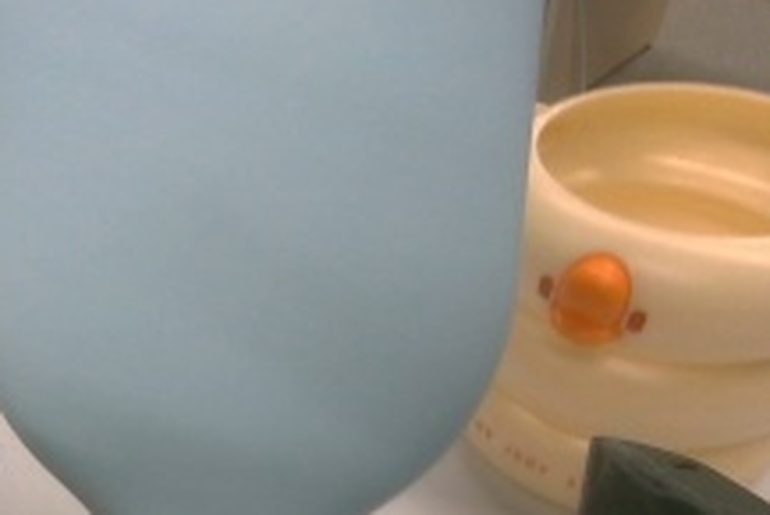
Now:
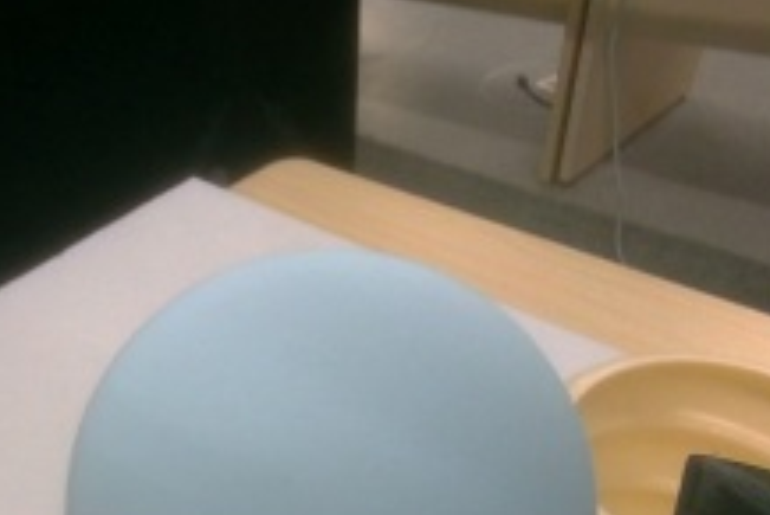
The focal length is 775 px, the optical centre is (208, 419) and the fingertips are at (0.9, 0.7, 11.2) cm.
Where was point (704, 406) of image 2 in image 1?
[673, 151]
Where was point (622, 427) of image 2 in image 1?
[586, 179]
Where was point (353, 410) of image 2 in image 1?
out of view
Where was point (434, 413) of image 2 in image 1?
out of view
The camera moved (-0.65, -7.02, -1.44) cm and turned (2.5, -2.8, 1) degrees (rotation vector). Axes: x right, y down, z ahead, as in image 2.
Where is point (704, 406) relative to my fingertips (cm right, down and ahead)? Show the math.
Same point in image 1: (673, 151)
Lens distortion: small
Corrected for the turn = (673, 151) rotated by (-2.5, 2.8, -1) degrees = (714, 172)
Disparity in y = 172 - 406 = -234 px
Pixels from centre = 172 - 419 = -247 px
Depth = (focal length × move down - pixels from centre × move ahead) / disparity = (775 × (-7.02) - (-247) × (-1.44)) / (-234) = (-5440.5 - 355.68) / (-234) = -5796.18 / (-234) = 24.8 cm
Right of the camera = (x - centre x) × depth / focal length = (704 - 208) × 24.8 / 775 = 15.9 cm
Down from the camera = (y - centre y) × depth / focal length = (406 - 419) × 24.8 / 775 = -0.4 cm
From the fingertips = (right, down, depth) - fingertips = (15.9, -0.4, 24.8) - (0.9, 0.7, 11.2) = (15.0, -1.1, 13.6) cm
Between the fingers? no
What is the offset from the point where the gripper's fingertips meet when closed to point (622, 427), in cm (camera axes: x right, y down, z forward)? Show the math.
Same point in image 1: (586, 179)
Lens distortion: small
Corrected for the turn = (586, 179) rotated by (-2.5, 2.8, -1) degrees = (625, 203)
Disparity in y = 203 - 427 = -224 px
Pixels from centre = 203 - 419 = -216 px
Depth = (focal length × move down - pixels from centre × move ahead) / disparity = (775 × (-7.02) - (-216) × (-1.44)) / (-224) = (-5440.5 - 311.04) / (-224) = -5751.54 / (-224) = 25.7 cm
Right of the camera ≈ 13.9 cm
Down from the camera ≈ 0.3 cm
From the fingertips = (right, down, depth) - fingertips = (13.9, 0.3, 25.7) - (0.9, 0.7, 11.2) = (13.0, -0.4, 14.5) cm
Between the fingers? no
